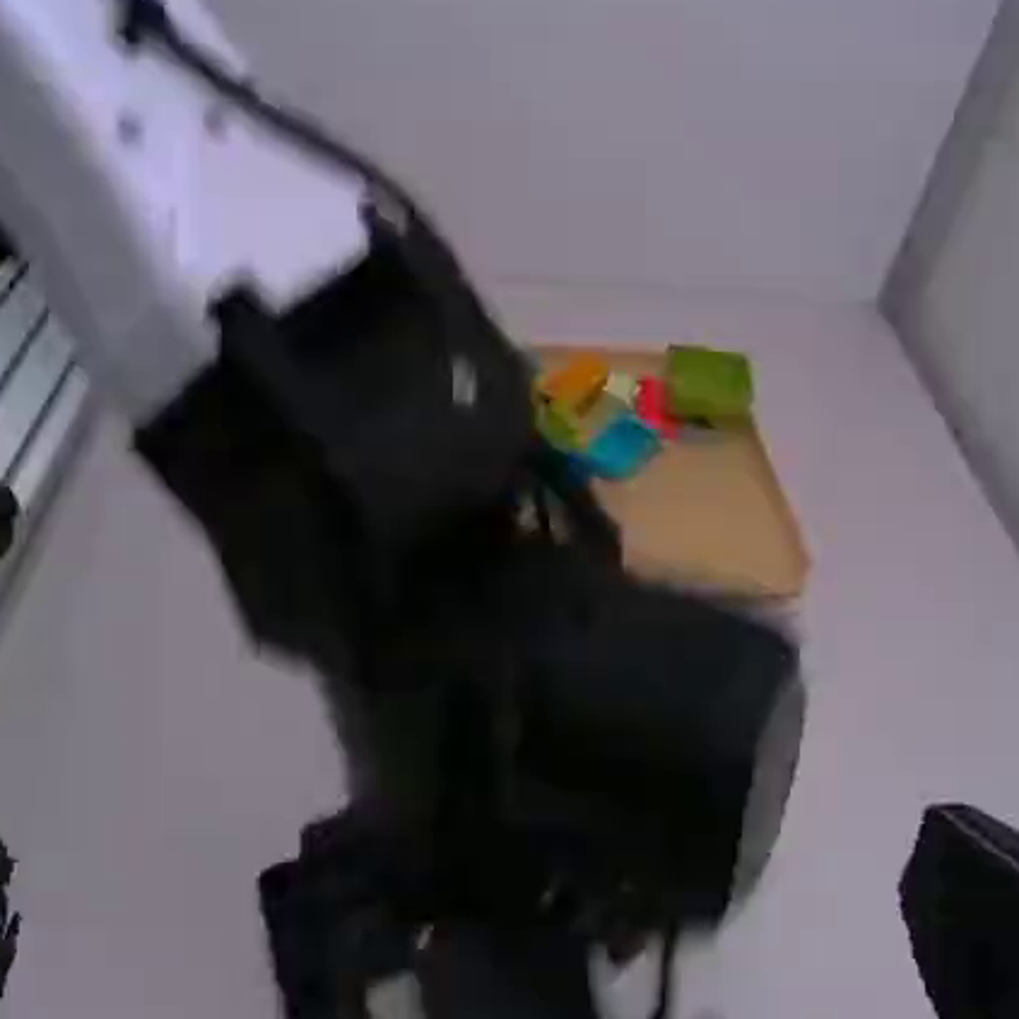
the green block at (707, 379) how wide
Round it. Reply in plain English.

6 centimeters or so.

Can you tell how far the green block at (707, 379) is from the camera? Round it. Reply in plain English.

I'd say 72 centimeters.

